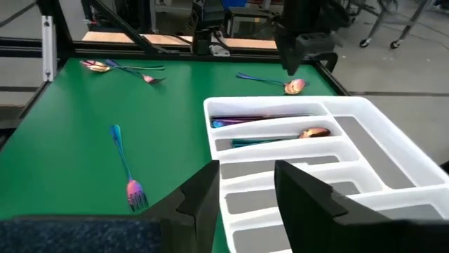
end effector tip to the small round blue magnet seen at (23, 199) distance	not in view
tray (x, y)	(245, 176)
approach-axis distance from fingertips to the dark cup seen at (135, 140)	not in this picture
